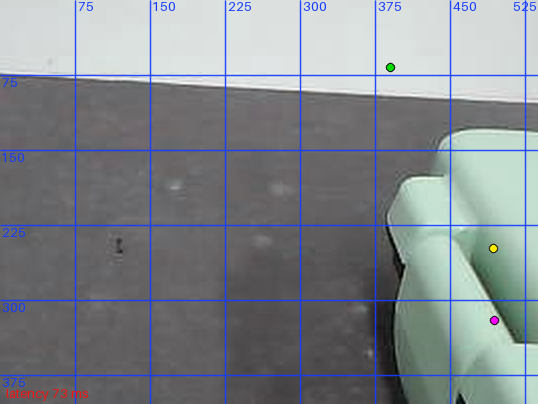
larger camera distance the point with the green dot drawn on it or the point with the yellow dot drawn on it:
the point with the green dot drawn on it
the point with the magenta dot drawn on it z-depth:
11 inches
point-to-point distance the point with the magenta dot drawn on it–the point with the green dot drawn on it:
19 inches
